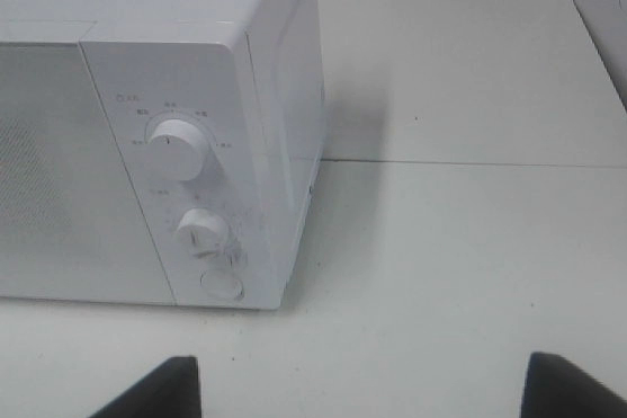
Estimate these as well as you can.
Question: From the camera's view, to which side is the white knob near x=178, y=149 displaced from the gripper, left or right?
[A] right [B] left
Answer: B

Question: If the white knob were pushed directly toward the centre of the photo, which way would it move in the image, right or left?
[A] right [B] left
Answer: A

